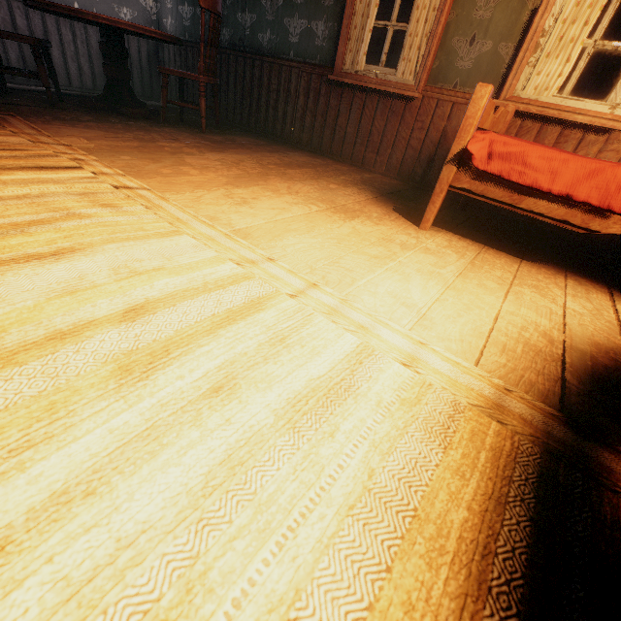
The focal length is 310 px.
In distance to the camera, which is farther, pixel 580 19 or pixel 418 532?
pixel 580 19

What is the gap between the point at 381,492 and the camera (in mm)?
567

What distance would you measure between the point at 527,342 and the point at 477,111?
1.31 metres

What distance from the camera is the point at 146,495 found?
488 millimetres

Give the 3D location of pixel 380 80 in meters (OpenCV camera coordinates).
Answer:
(0.71, -2.34, 3.15)

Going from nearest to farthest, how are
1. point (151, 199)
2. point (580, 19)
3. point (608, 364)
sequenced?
point (608, 364)
point (151, 199)
point (580, 19)

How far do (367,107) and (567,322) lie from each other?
9.96 ft

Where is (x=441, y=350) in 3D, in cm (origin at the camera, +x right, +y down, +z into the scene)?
(42, 13, 99)

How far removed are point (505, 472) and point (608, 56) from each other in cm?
596

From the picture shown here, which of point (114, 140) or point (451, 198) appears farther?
point (451, 198)

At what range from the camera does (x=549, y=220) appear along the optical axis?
1696mm

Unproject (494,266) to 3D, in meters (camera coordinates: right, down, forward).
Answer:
(1.06, -0.25, 1.79)

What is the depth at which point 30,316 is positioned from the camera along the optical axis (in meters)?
0.74

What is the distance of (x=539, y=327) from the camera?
4.25ft

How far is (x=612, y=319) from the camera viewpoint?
1501mm

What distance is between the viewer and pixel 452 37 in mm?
2754

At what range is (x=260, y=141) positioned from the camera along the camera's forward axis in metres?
3.84

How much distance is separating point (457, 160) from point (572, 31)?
65.5 inches

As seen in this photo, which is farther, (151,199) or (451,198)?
(451,198)

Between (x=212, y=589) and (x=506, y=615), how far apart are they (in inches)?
16.9

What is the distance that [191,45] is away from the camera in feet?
14.6

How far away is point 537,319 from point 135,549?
1.56 metres

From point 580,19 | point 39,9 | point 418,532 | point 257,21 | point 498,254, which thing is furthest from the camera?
point 257,21
